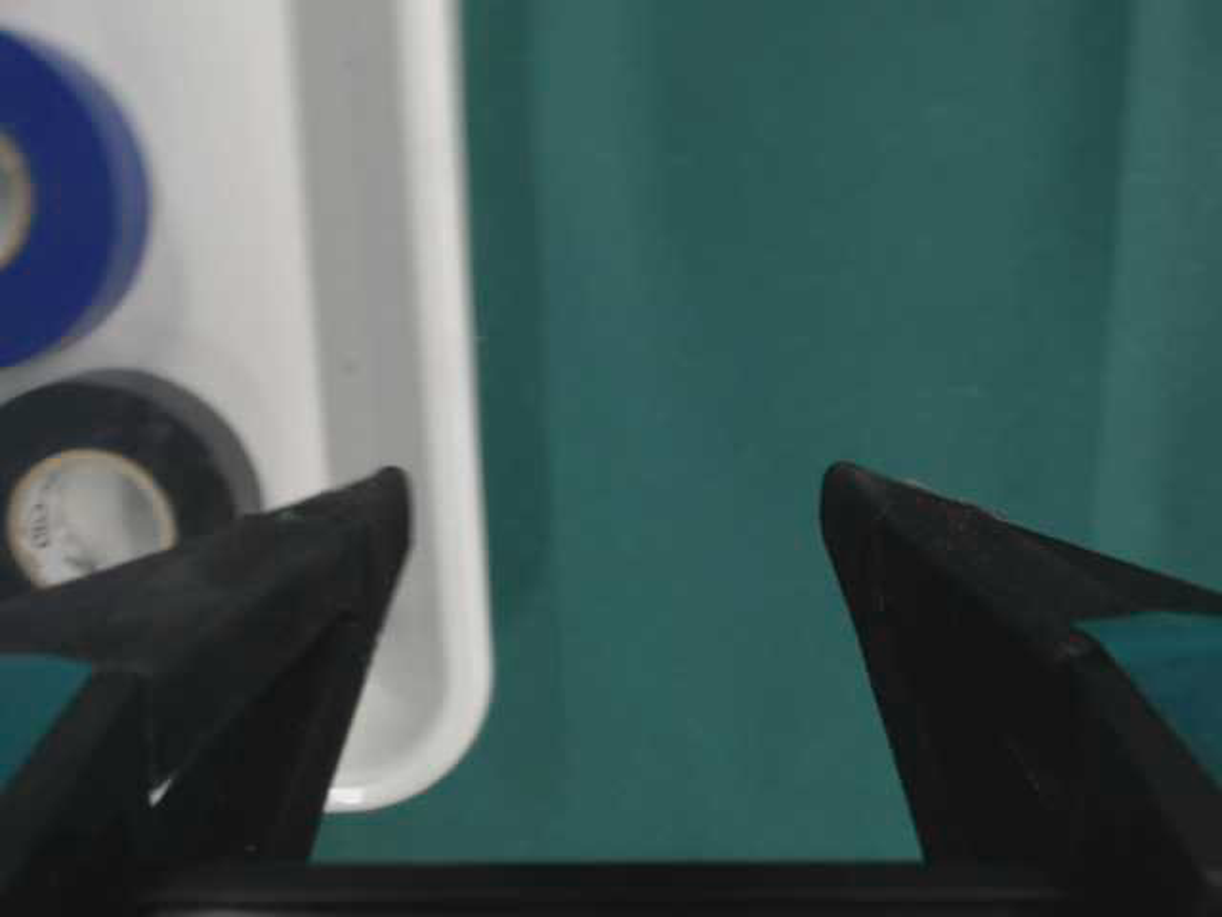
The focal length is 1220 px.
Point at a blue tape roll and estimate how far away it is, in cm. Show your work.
Position in the image: (73, 190)
Endpoints: (74, 63), (74, 337)
Span in the image = 337 − 63 = 274 px
Actual span ≈ 5.8 cm
Distance = focal length × actual span ÷ span in the image = 1220 × 5.8 ÷ 274 = 25.8 cm
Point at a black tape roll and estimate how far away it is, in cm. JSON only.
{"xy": [128, 430], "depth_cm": 26.2}
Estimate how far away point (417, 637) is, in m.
0.28
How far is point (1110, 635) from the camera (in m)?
0.10
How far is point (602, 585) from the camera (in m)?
0.29
